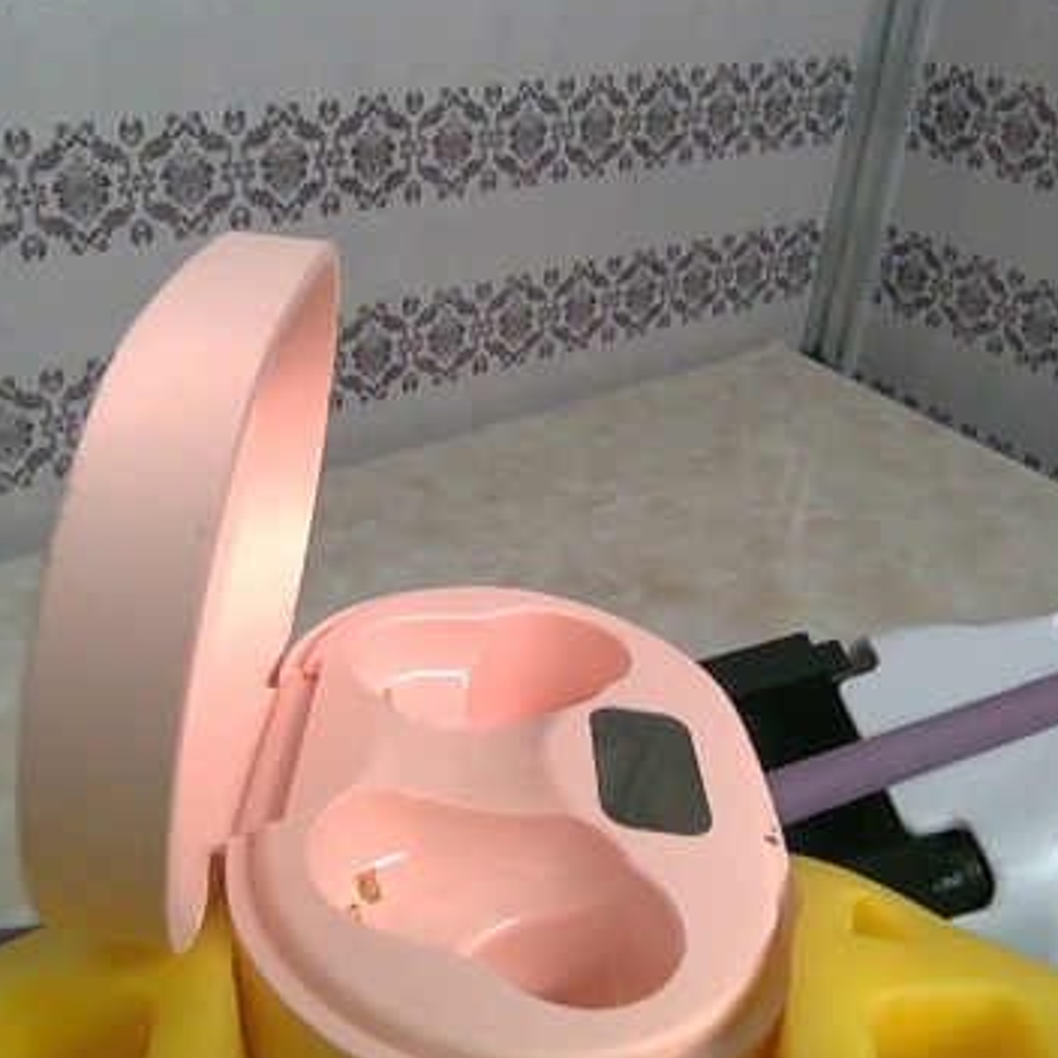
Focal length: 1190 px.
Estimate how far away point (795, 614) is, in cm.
68.7
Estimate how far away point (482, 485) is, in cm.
79.0
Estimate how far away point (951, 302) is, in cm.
96.4
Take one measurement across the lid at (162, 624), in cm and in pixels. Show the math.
Actual size ~ 4.5 cm
Opposite edges: (101, 932), (240, 237)
Size in pixels = sqrt((240 - 101)**2 + (932 - 237)**2) = 709 px
